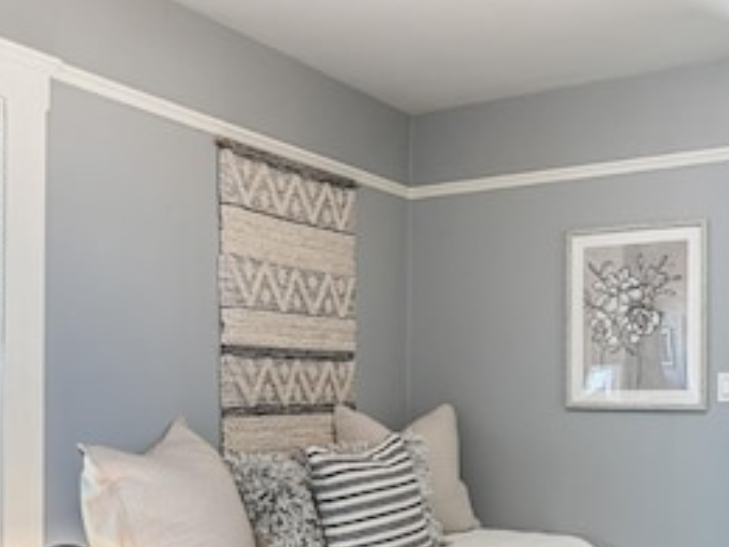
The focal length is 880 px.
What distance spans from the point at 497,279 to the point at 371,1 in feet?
4.34

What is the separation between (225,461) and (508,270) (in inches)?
61.1

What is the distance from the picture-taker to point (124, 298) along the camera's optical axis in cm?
281

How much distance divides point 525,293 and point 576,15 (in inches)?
46.7

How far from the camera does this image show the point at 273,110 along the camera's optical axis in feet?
11.3

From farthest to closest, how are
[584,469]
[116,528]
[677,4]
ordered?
[584,469]
[677,4]
[116,528]

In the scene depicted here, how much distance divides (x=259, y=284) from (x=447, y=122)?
1.30 meters

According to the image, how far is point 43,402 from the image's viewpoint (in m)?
2.54

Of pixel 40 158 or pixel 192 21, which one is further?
pixel 192 21

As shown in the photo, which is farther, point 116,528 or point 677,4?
point 677,4

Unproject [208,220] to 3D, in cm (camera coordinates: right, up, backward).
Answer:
(-50, 16, -311)

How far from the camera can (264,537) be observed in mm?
2683

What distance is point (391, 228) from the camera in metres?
3.99

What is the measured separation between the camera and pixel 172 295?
2.95 m

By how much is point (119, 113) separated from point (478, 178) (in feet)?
5.33

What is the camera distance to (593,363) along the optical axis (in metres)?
3.50

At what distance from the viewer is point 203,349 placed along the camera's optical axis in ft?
9.97

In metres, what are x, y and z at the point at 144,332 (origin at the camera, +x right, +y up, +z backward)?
(-0.66, -0.19, -2.85)

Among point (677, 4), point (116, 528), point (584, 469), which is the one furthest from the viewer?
point (584, 469)

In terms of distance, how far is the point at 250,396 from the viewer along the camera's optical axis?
3192 millimetres

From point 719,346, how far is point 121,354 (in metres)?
2.11

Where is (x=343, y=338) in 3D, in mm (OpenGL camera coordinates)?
(-71, -272, -3632)

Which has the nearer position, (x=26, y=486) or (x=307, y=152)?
(x=26, y=486)
